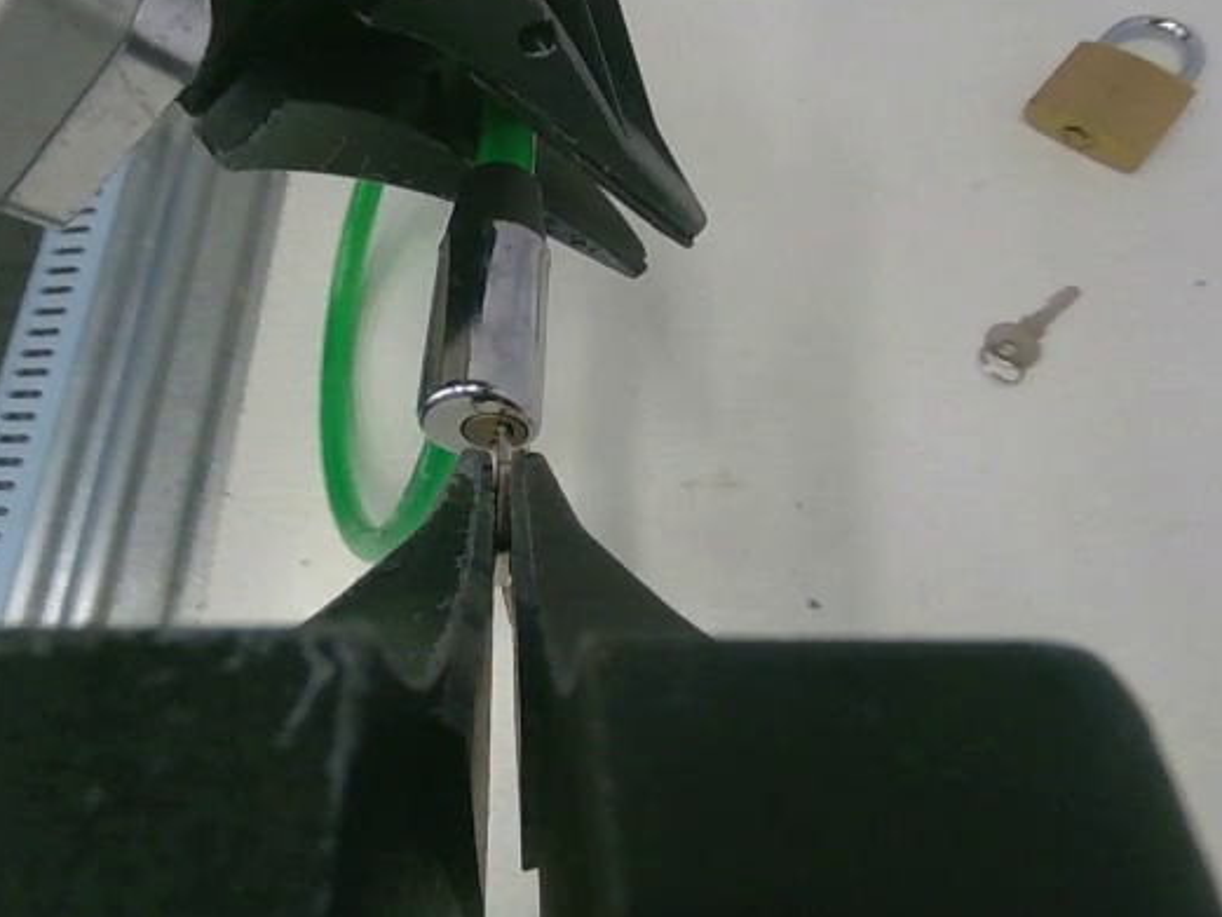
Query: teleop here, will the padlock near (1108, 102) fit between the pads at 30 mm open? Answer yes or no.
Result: no
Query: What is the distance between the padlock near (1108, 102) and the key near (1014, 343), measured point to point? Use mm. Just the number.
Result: 107
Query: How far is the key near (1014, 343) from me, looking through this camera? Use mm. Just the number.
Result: 341
